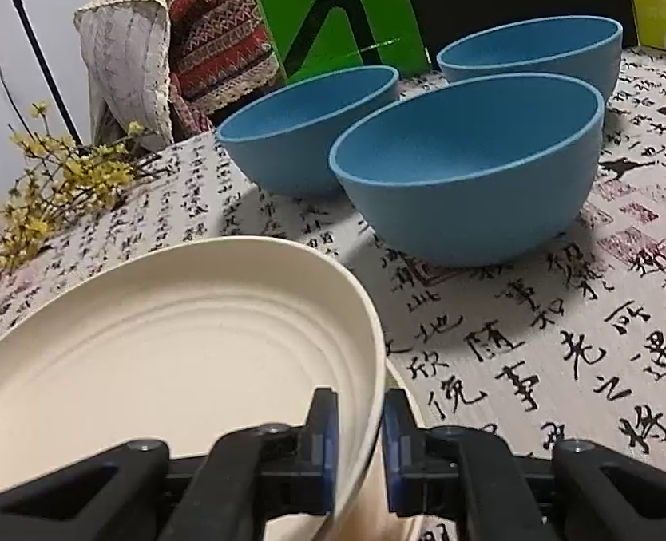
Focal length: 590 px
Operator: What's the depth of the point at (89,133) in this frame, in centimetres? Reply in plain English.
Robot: The z-distance from the camera to the point at (89,133) is 182.6 centimetres.
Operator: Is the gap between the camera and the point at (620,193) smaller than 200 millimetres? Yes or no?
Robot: No.
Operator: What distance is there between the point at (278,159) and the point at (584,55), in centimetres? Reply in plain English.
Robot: The distance of the point at (278,159) from the point at (584,55) is about 22.6 centimetres.
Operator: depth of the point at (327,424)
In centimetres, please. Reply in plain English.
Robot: The point at (327,424) lies at roughly 11.1 centimetres from the camera.
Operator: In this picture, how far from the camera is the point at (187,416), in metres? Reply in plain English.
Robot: The point at (187,416) sits 0.195 metres from the camera.
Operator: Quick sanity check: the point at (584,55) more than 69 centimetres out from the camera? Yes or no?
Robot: No.
